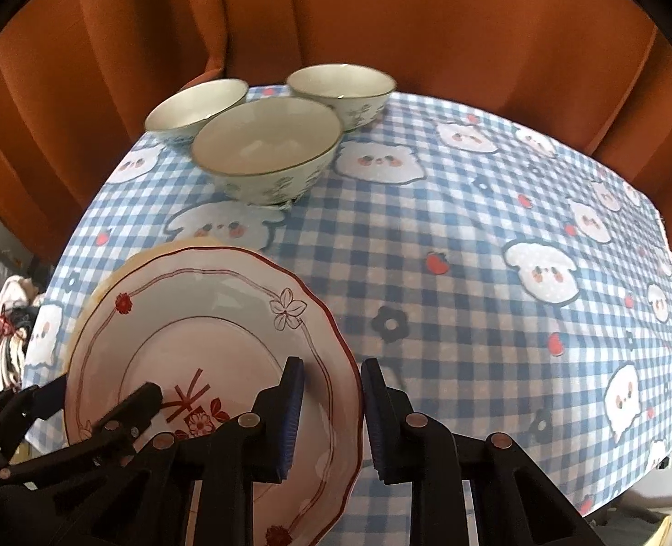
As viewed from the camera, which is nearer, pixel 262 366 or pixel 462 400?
pixel 262 366

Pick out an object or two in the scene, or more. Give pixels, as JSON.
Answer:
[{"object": "orange curtain", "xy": [424, 37]}]

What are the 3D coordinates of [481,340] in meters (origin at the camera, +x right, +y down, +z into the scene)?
(0.115, 0.051, 0.198)

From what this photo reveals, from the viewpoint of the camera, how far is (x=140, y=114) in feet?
1.20

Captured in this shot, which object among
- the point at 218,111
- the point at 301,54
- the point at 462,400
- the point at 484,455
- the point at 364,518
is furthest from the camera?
the point at 301,54

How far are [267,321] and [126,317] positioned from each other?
90 mm

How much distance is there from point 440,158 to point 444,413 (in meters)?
0.28

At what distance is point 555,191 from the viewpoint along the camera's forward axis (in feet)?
1.01

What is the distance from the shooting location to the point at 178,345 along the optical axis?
140 millimetres

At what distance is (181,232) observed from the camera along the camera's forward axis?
239 millimetres

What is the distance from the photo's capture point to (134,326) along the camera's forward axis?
134mm

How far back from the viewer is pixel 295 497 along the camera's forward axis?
94 millimetres

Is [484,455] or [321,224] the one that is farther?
[321,224]

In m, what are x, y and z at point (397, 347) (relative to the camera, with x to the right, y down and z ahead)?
(0.044, 0.053, 0.194)

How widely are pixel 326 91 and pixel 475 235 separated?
254 mm

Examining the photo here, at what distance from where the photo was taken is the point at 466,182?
0.950 feet

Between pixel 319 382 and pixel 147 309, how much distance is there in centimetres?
10.9

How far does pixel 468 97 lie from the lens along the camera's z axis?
0.38 metres
